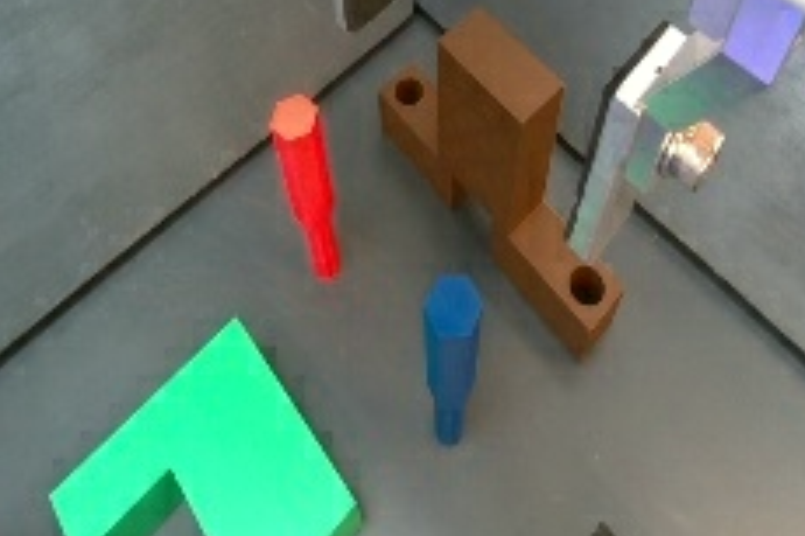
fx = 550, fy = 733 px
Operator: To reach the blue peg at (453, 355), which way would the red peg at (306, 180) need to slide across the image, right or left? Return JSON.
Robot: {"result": "right"}
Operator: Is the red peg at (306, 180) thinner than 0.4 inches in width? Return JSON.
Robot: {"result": false}
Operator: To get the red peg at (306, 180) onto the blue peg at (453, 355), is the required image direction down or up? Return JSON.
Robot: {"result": "down"}
